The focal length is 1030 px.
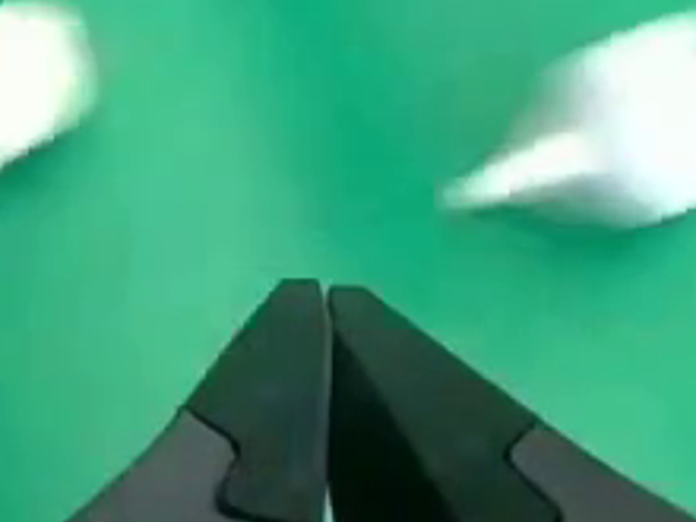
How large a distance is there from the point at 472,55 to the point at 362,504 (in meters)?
0.271

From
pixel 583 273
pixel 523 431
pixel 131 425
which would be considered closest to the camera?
pixel 523 431

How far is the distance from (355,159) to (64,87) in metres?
0.092

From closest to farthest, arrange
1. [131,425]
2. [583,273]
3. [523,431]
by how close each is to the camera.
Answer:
[523,431] < [131,425] < [583,273]

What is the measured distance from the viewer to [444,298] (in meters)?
0.309

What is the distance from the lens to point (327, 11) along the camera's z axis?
0.343m

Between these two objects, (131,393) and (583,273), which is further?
(583,273)

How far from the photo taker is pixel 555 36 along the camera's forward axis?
349 millimetres

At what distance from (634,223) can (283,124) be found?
11.1cm

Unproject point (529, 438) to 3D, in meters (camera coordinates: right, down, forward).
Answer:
(0.012, 0.012, 0.075)

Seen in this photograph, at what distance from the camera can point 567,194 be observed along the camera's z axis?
1.057 feet

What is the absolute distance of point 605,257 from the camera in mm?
321

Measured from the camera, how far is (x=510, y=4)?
35.2 centimetres

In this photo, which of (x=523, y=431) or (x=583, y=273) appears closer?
(x=523, y=431)

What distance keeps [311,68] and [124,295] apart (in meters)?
0.097

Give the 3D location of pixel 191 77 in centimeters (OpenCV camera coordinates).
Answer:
(-5.1, -6.0, 32.7)

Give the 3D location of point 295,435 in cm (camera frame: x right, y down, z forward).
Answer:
(-0.4, 1.2, 7.2)

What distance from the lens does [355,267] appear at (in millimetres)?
310

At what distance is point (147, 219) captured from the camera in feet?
1.007

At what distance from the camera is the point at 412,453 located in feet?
0.243

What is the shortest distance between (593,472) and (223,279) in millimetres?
238

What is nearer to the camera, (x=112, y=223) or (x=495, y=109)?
(x=112, y=223)

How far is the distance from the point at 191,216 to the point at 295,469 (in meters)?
0.247
